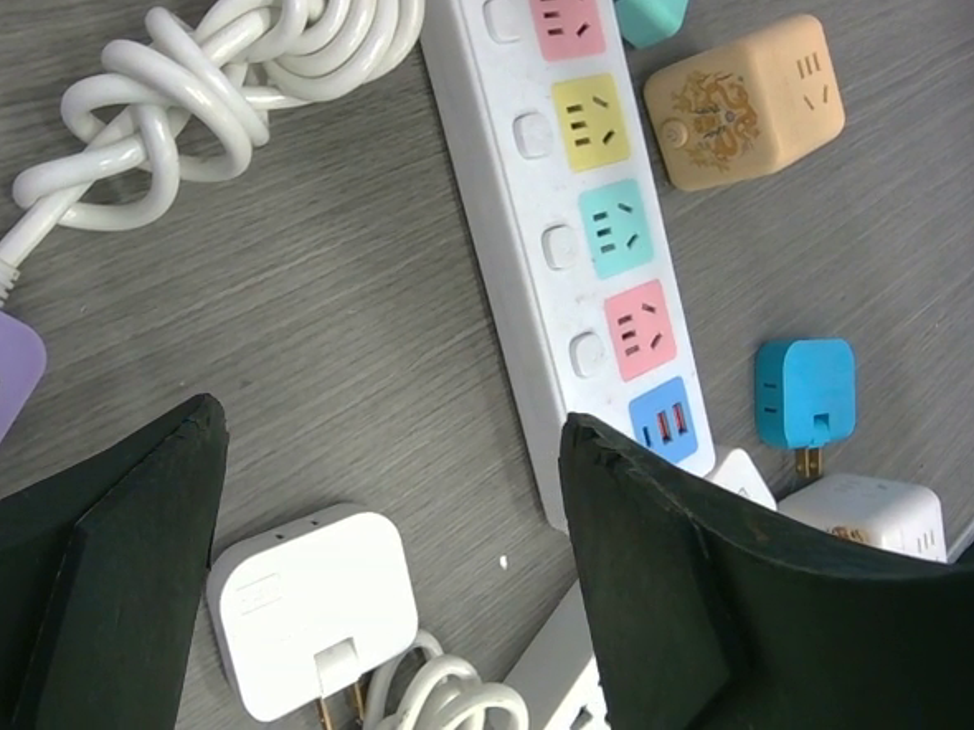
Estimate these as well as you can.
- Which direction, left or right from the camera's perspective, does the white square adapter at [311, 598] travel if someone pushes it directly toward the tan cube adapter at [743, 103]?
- Right.
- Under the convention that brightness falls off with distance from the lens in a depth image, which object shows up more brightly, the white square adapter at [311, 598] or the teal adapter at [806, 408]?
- The white square adapter.
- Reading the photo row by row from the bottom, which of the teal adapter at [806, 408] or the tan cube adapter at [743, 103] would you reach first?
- The teal adapter.
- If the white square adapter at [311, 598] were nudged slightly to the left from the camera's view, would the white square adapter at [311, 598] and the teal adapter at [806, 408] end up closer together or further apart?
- Further apart.
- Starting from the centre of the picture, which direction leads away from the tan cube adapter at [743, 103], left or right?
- Left.
